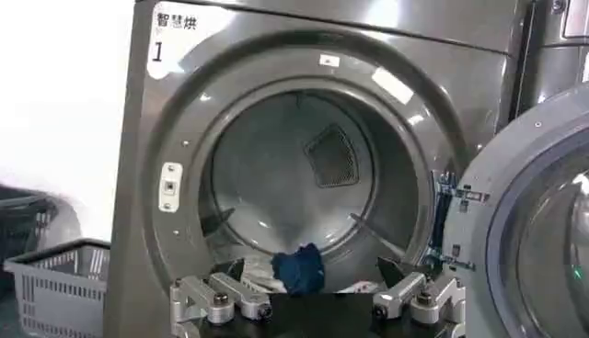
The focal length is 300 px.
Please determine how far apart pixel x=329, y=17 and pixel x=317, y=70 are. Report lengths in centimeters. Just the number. 4.2
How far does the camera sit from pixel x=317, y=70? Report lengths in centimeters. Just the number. 22.3
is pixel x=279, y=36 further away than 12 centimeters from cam yes
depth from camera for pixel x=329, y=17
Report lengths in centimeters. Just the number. 22.7
